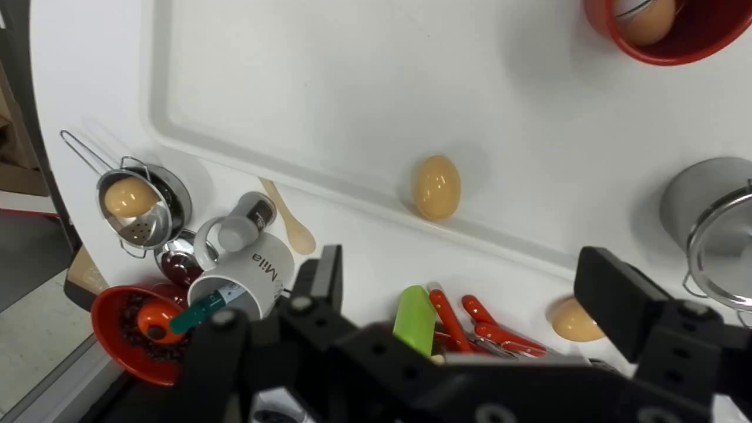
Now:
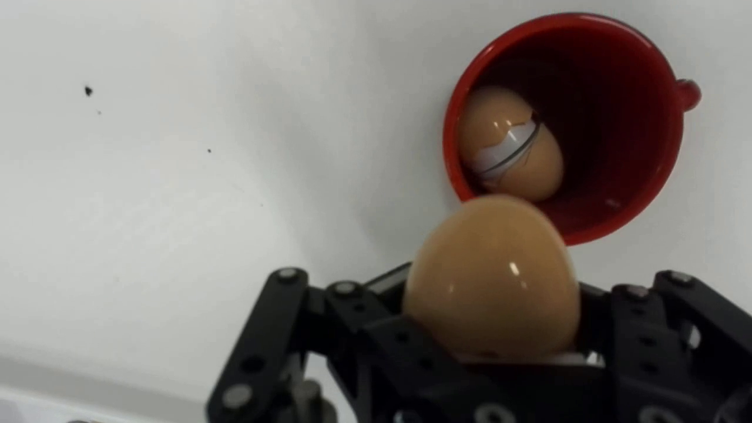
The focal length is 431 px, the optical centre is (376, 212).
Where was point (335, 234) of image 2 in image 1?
[483, 65]
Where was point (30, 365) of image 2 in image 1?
[233, 147]
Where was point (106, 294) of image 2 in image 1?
[298, 97]
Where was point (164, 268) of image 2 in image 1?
[346, 81]
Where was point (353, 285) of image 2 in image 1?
on the gripper
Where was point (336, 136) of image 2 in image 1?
out of view
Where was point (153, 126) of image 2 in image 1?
out of view
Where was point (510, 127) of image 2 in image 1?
out of view
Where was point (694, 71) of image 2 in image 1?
out of view
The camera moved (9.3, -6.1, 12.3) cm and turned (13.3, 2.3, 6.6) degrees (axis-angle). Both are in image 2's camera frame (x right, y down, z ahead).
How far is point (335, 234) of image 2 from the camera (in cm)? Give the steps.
In image 1: (483, 65)
Lens distortion: small
Without the rotation = (483, 65) rotated by (-13.3, -2.3, -6.6) degrees = (449, 161)
Shift in x = 449 - 335 = 114 px
Pixels from centre = 449 - 376 = 73 px
Depth = (focal length * move right - pixels from centre * move ahead) / shift = (431 * 9.3 - 73 * 12.3) / 114 = (4008.3 - 897.9) / 114 = 3110.4 / 114 = 27.3 cm
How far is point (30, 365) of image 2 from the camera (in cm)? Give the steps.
In image 1: (233, 147)
Lens distortion: small
Without the rotation = (233, 147) rotated by (-13.3, -2.3, -6.6) degrees = (213, 265)
Shift in x = 213 - 30 = 183 px
Pixels from centre = 213 - 376 = -163 px
Depth = (focal length * move right - pixels from centre * move ahead) / shift = (431 * 9.3 - (-163) * 12.3) / 183 = (4008.3 - (-2004.9)) / 183 = 6013.2 / 183 = 32.9 cm
